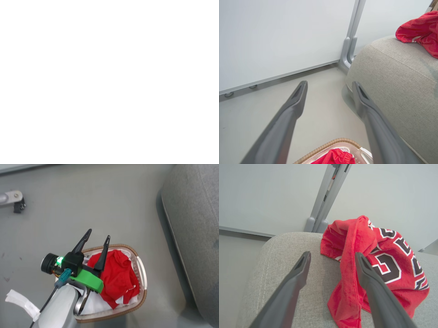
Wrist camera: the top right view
What distance is the spot at pixel (307, 61) from the camera at? Answer in inches. Roughly is fine. Digits only.
=> 25
Checking: how far is the spot at pixel (224, 10) from my camera right now? Answer in inches. Roughly is fine. Digits only.
=> 12
how far away is the grey upright post seen at (351, 41) from the camera in this shot
Answer in inches. Roughly is fine. Digits only.
=> 29
How far is the spot at pixel (277, 24) from where the picture was taken? Answer in inches. Roughly is fine. Digits only.
=> 17
